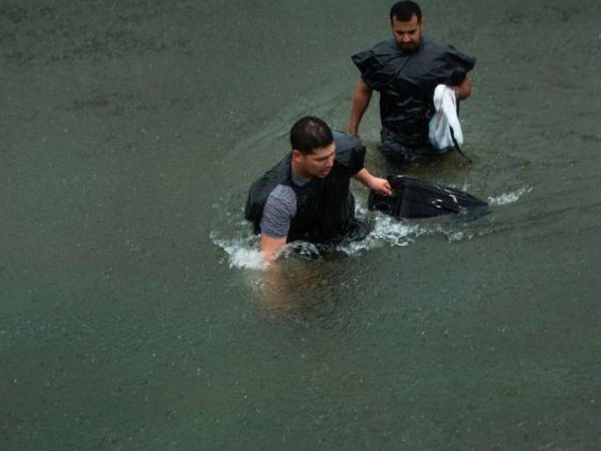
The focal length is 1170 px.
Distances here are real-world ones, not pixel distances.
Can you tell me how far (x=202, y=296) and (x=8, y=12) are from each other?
271 inches

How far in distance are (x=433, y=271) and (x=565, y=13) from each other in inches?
235

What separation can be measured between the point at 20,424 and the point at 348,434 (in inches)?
62.5

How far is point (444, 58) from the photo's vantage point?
7894 millimetres

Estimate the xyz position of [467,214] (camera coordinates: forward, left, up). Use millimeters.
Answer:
(7575, -1069, 71)

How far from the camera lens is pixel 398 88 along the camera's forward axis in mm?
7983

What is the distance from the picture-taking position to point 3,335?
642 cm

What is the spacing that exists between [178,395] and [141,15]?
286 inches

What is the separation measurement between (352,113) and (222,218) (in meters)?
1.17

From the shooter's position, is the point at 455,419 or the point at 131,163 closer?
the point at 455,419

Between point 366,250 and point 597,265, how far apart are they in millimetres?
1380

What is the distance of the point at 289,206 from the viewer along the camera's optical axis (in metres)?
6.47

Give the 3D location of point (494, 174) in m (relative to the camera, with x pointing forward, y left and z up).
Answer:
(8.37, -1.37, 0.36)

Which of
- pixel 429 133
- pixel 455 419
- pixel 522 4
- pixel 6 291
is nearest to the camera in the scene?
pixel 455 419

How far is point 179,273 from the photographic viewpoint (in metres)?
7.04

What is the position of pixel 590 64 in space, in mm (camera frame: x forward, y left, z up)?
(10605, -2601, 1446)

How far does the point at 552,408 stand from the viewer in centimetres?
571

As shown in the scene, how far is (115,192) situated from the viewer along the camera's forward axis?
8.15 metres

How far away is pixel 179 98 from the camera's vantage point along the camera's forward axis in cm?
992

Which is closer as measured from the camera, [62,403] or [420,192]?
[62,403]

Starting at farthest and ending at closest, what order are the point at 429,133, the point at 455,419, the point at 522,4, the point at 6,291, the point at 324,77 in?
the point at 522,4 > the point at 324,77 > the point at 429,133 > the point at 6,291 > the point at 455,419

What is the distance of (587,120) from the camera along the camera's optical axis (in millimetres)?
9290

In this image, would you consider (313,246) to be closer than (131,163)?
Yes
